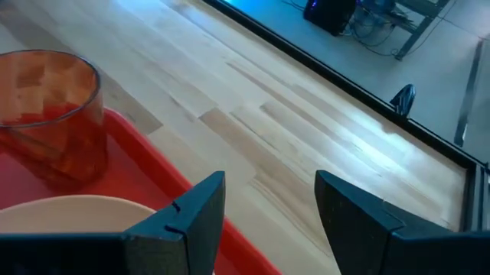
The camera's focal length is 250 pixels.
Forward distance along the gripper's pointing direction, fingertips to the tray near (x=142, y=179) (inches)? Round it. Tell me briefly. -> 6 inches ahead.
What is the lateral distance, with direction, from the gripper tips to the tray near (x=142, y=179) (inches)? Round it. Tell me briefly. -> My estimate is 5 inches left.
